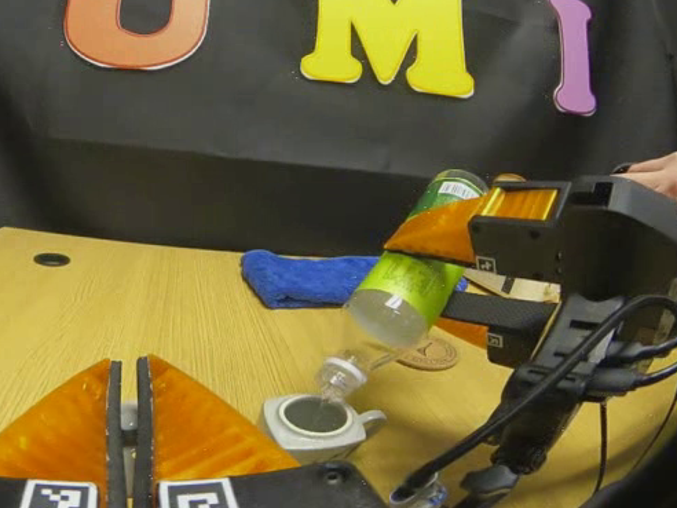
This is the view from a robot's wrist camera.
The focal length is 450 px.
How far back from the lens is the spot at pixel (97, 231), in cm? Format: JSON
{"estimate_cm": 68.2}
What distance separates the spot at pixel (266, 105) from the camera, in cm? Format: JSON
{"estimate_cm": 68.9}
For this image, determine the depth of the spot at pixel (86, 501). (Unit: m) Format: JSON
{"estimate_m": 0.062}
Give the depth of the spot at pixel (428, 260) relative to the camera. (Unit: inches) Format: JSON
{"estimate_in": 10.1}
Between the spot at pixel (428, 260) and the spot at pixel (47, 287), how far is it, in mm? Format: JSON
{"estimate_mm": 429}
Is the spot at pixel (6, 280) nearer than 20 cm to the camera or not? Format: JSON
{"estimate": false}
